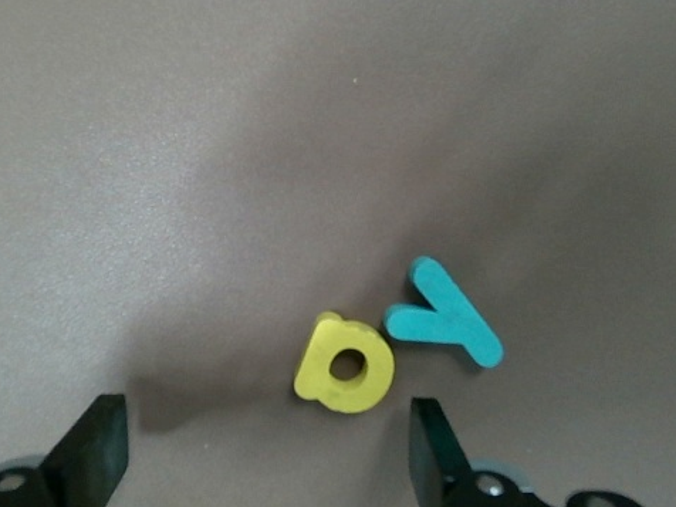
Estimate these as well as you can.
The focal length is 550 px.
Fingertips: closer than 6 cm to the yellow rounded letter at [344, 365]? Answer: yes
